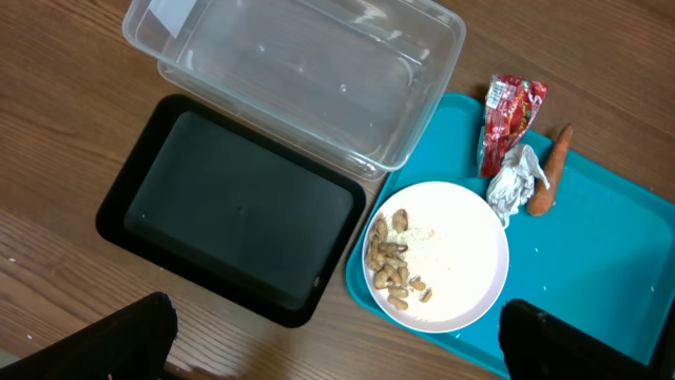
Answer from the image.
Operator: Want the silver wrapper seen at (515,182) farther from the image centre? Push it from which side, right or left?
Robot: Left.
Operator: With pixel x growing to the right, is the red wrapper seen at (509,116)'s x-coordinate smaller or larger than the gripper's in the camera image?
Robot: Larger.
